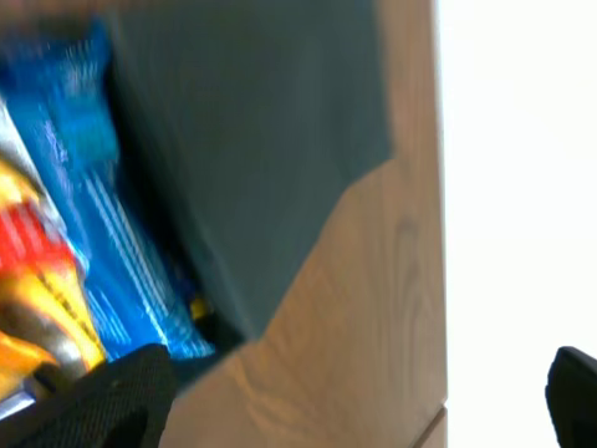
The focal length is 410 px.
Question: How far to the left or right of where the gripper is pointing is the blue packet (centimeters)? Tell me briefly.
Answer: Probably 14.8 centimeters left.

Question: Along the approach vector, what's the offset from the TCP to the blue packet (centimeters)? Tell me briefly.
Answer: Around 13.2 centimeters forward.

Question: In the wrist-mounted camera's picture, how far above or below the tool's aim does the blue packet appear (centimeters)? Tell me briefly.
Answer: It's 5.1 centimeters up.

